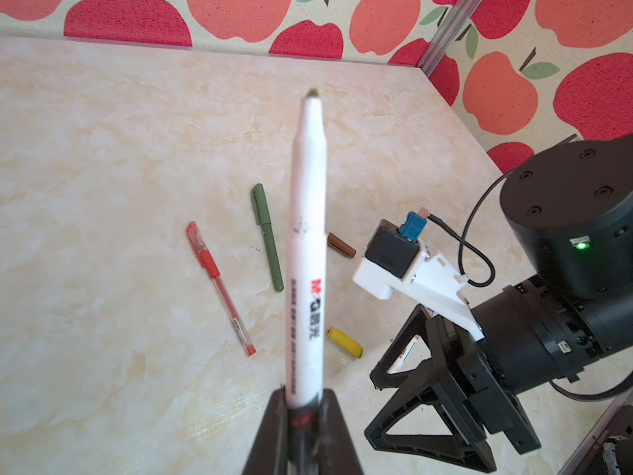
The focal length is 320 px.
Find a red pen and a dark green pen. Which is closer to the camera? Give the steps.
Red pen: at (220, 287), depth ≈ 33.4 cm
Dark green pen: at (270, 246), depth ≈ 37.6 cm
Comparison: 33.4 < 37.6
Closer: red pen
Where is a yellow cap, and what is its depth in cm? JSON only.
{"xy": [344, 342], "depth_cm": 35.0}
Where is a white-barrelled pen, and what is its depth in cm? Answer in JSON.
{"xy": [306, 250], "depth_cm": 7.5}
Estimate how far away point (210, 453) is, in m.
0.263
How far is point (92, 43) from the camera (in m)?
0.452
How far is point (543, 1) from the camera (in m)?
0.633
